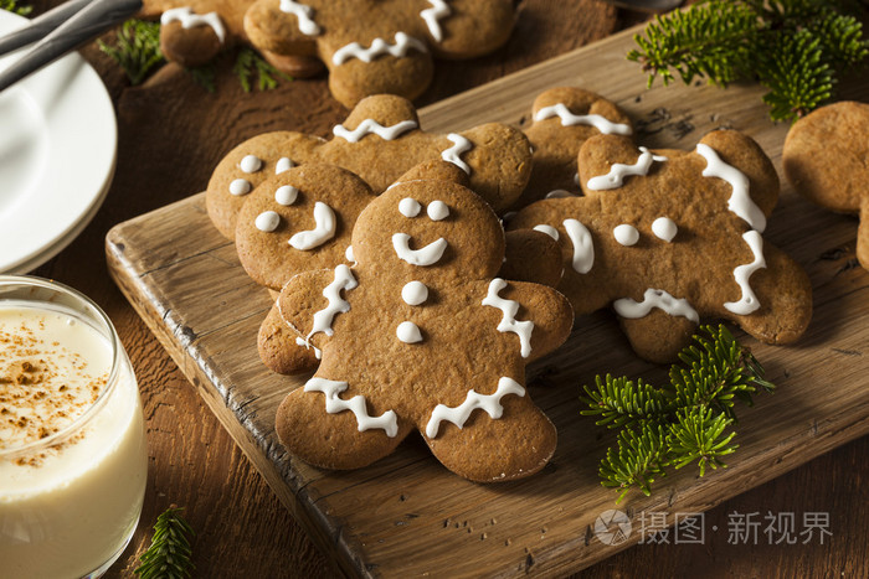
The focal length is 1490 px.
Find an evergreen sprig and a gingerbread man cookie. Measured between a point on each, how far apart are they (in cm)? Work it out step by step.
Evergreen sprig: at (674, 412), depth ≈ 43.5 cm
Gingerbread man cookie: at (375, 155), depth ≈ 47.4 cm
Gap across the image ≈ 11.9 cm
Depth gap = 47.4 - 43.5 = 3.9 cm
Straight-line distance = √(gap across the image² + depth gap²) = √(11.9² + 3.9²) = 12.5 cm
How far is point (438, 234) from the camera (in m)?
0.43
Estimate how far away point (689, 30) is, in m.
0.51
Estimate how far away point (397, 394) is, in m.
0.42
